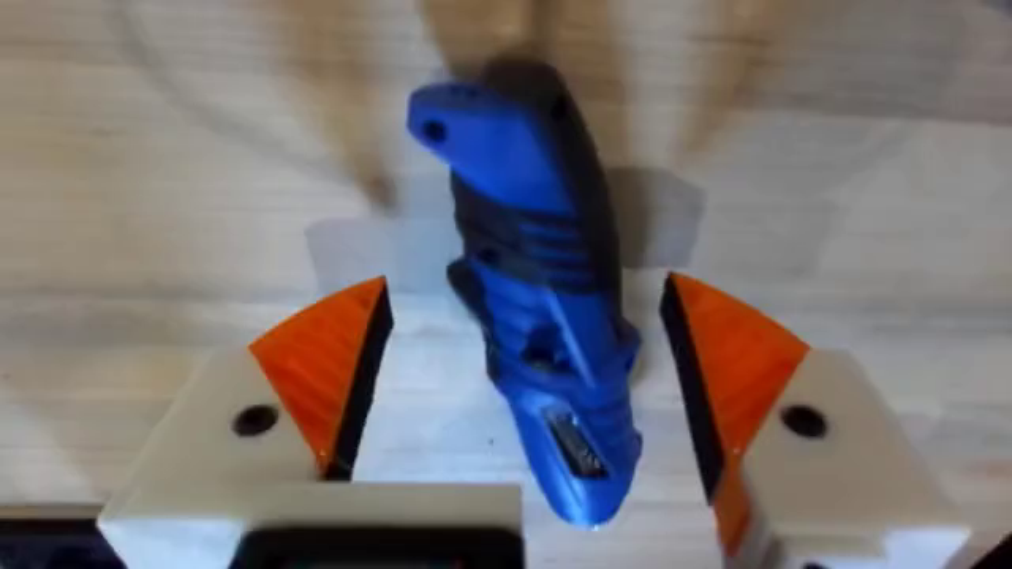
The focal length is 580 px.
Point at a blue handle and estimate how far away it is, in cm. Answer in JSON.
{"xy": [535, 275], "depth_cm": 17.7}
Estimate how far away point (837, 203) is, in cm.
22.0
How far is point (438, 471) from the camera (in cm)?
29.8
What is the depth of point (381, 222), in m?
0.211
